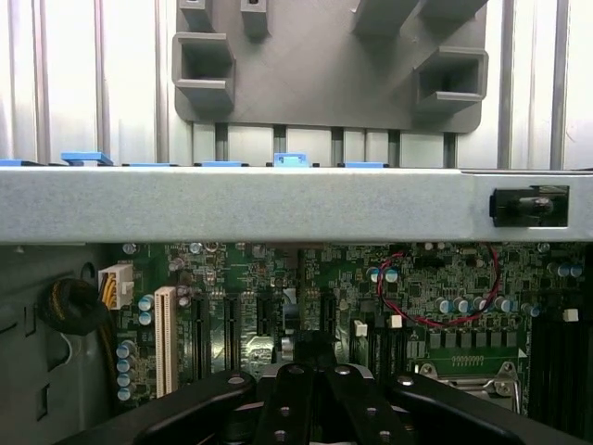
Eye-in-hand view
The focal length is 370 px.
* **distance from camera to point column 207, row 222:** 81 mm
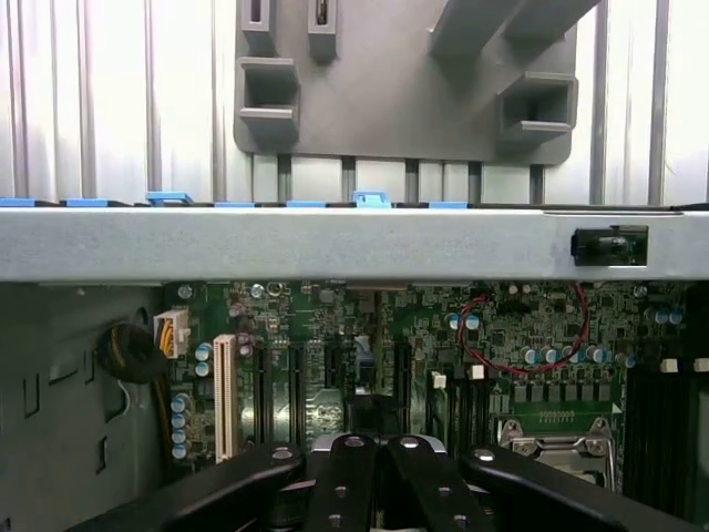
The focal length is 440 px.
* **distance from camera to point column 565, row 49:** 268 mm
